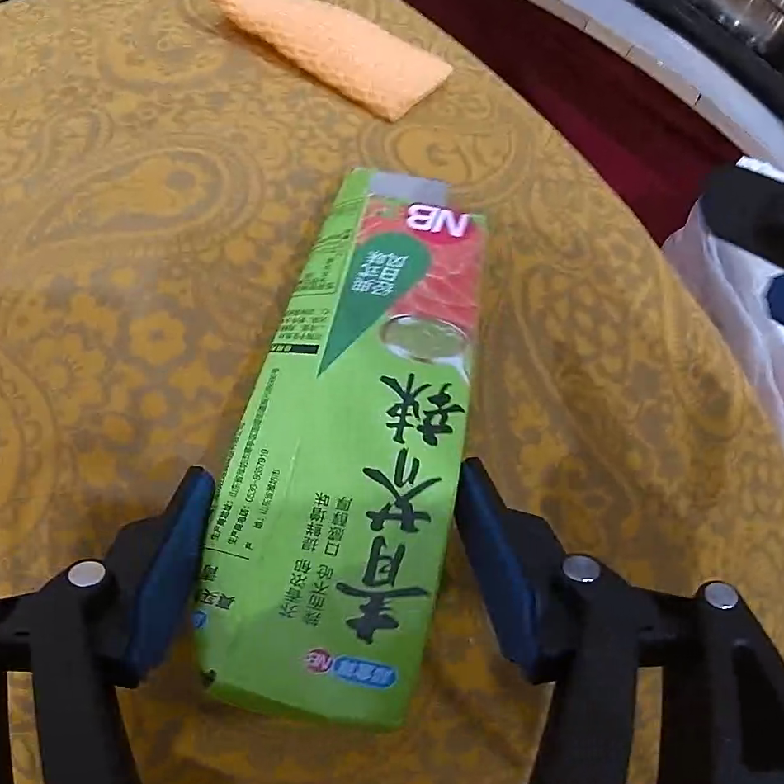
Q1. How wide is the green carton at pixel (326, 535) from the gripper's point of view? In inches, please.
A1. 2.0

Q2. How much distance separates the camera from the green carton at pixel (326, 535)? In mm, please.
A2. 99

